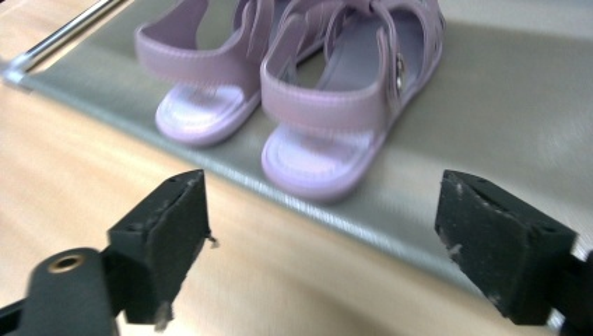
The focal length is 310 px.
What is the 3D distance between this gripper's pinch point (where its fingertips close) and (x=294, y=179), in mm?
38

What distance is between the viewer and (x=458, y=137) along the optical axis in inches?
6.69

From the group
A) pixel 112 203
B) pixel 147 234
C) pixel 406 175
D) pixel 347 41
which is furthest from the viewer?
pixel 347 41

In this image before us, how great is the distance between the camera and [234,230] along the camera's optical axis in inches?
6.31

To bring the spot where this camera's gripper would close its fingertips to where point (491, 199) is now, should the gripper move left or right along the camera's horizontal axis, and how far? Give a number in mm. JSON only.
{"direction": "right", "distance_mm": 38}

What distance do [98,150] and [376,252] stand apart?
19.2cm

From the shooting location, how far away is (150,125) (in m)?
0.198

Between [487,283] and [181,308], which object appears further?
[181,308]

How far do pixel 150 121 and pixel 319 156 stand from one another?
12.1cm

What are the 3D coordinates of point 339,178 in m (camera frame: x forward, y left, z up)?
(0.146, -0.021, -0.005)

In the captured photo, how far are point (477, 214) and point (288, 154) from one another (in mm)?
97

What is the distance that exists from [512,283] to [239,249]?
117 mm

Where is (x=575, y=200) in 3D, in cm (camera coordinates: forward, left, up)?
(14.2, -13.2, -1.6)

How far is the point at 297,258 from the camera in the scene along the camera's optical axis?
0.148m

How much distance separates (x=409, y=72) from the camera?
19.1 cm

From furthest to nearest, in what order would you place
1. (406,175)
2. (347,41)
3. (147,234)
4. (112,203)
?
(347,41)
(112,203)
(406,175)
(147,234)

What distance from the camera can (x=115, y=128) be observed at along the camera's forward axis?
20.7 cm

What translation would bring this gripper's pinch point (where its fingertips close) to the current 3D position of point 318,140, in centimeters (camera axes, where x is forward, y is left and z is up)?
(4.7, -0.3, 2.1)

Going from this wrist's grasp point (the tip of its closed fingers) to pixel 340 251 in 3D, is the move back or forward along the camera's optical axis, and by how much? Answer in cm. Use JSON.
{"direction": "forward", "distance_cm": 3.4}

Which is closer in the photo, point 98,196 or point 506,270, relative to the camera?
point 506,270

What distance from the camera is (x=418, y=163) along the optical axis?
0.539 ft

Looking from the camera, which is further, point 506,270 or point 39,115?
point 39,115

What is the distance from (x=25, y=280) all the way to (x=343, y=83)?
215 mm

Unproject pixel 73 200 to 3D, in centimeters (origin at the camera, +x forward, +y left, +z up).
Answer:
(18.8, 13.8, -2.1)

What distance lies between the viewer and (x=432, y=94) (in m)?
0.189

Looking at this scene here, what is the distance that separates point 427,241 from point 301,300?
0.064 meters

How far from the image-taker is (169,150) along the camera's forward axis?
0.186 m
